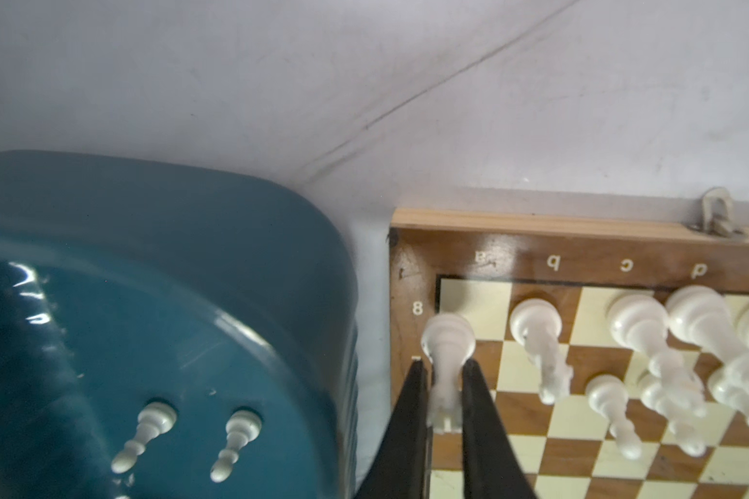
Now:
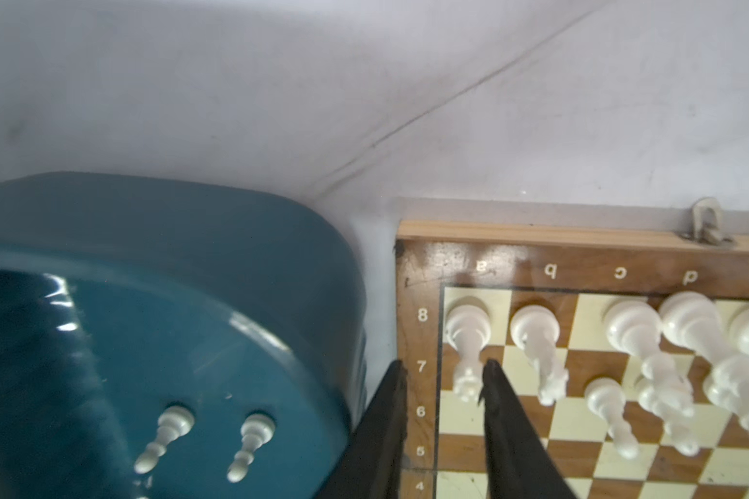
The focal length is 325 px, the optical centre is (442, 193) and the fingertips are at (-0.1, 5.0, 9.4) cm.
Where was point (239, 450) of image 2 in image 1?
[223, 448]
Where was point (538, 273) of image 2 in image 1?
[540, 265]
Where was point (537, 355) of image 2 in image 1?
[538, 351]
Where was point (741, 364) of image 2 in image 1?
out of view
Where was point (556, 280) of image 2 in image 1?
[559, 272]
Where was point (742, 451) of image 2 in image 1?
[745, 450]
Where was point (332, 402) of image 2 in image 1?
[316, 402]
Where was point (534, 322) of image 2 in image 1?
[536, 316]
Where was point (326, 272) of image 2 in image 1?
[313, 263]
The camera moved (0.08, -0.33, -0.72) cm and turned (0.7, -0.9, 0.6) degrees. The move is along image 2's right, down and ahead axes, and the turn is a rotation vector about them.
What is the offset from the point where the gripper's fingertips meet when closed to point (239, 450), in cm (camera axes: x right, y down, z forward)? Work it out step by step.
Same point in image 1: (223, 448)
Lens distortion: small
With the camera's turn undone = (223, 448) rotated by (-0.7, 0.9, -0.6) degrees = (231, 454)
Parallax in x = 231 − 239 = -8 px, too small to triangulate
Estimated depth ≈ 18.0 cm
Right of the camera ≈ -11.3 cm
Down from the camera ≈ 13.4 cm
From the fingertips = (right, down, depth) − fingertips = (-11.3, 13.4, 18.0) − (-0.1, 5.0, 9.4) = (-11.2, 8.4, 8.6) cm
Between the fingers? no
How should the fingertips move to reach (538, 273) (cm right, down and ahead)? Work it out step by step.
Same point in image 1: (540, 265)
Lens distortion: small
With the camera's turn undone = (540, 265) rotated by (-0.7, 0.9, -0.6) degrees = (547, 268)
Parallax in x = 547 − 538 = 9 px, too small to triangulate
Estimated depth ≈ 12.0 cm
Right of the camera ≈ 3.5 cm
Down from the camera ≈ 2.8 cm
From the fingertips = (right, down, depth) − fingertips = (3.5, 2.8, 12.0) − (-0.1, 5.0, 9.4) = (3.6, -2.2, 2.6) cm
Between the fingers? no
